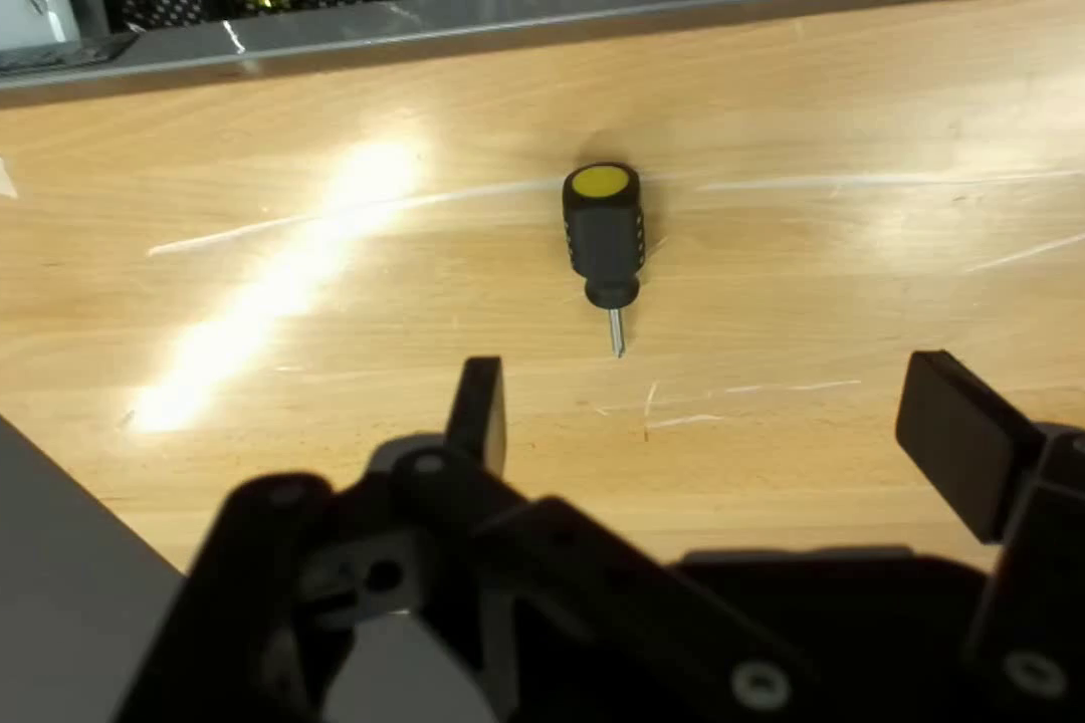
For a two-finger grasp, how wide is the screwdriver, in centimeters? 2.9 centimetres
